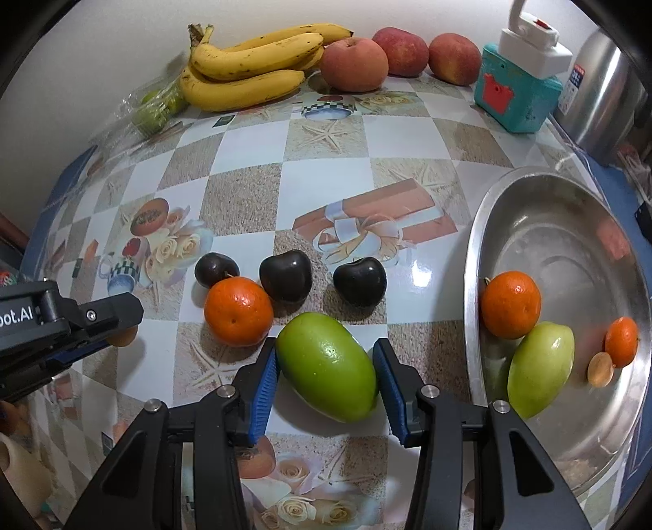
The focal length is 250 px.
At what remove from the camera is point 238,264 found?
0.496ft

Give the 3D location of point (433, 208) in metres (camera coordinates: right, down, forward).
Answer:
(0.071, -0.047, 0.148)

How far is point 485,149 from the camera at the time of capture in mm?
163

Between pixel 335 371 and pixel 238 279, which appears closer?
pixel 335 371

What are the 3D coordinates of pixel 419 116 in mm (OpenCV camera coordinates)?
(87, -150, 182)

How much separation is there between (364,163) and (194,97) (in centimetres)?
22.5

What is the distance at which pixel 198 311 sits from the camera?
14.4 cm

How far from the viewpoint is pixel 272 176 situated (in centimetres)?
17.0

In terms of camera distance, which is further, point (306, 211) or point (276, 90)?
point (276, 90)

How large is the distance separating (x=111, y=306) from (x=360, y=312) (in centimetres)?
12.8

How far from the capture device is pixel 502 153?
161 mm

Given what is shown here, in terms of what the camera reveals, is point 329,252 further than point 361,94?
No

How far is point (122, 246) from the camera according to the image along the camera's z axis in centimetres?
17.6

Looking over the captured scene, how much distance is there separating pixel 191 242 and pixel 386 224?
0.445 feet

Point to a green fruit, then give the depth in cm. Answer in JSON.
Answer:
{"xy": [328, 365], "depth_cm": 9.3}

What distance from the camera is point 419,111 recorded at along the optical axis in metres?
0.18

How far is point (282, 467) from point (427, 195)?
189 mm

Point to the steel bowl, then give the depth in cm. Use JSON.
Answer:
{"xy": [530, 196], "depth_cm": 12.4}

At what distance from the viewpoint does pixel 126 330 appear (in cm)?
10.0
